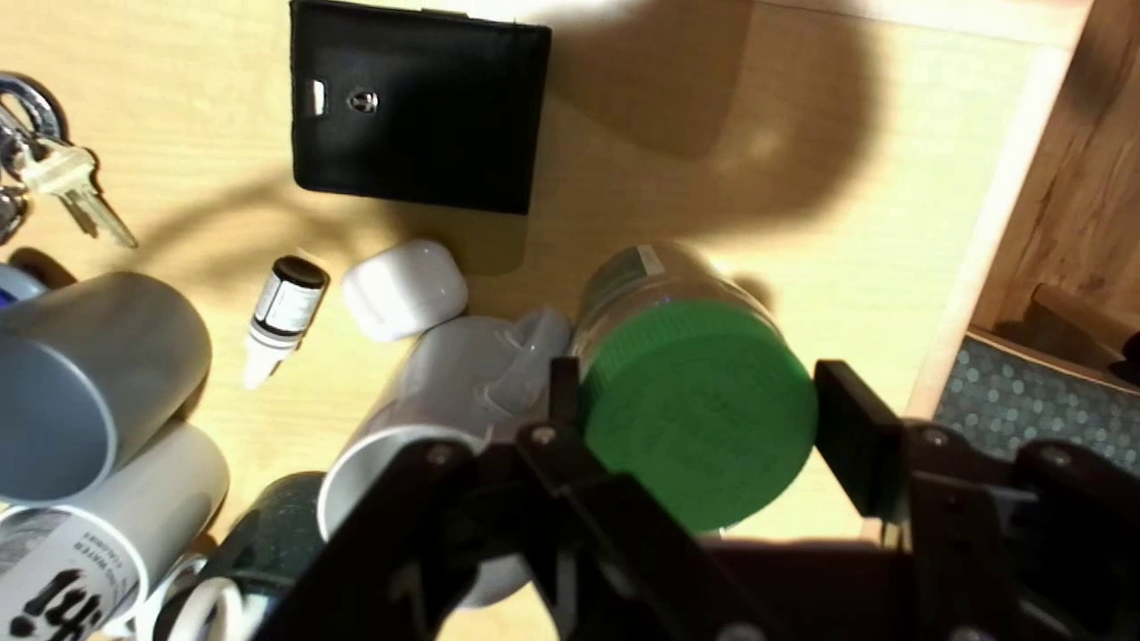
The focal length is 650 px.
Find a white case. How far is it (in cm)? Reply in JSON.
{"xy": [406, 289], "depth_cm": 32.4}
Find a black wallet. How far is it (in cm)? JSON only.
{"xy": [418, 107], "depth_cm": 28.4}
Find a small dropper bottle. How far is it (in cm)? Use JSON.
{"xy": [287, 304], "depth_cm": 31.8}
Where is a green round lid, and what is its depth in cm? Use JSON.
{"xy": [704, 419], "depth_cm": 15.1}
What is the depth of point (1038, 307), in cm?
114.2
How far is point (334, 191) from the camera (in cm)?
29.6
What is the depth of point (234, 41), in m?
0.298
